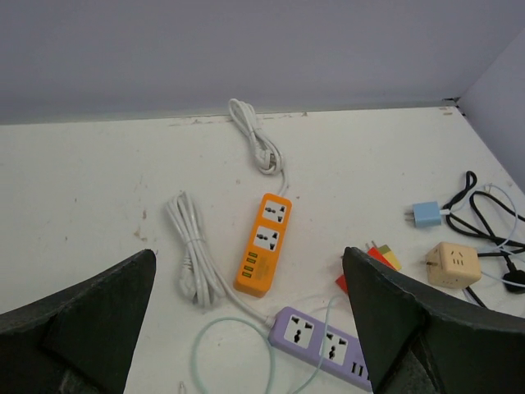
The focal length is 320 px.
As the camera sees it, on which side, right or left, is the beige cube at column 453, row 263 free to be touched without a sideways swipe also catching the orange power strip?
right
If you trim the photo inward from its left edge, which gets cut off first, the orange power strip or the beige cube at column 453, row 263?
the orange power strip
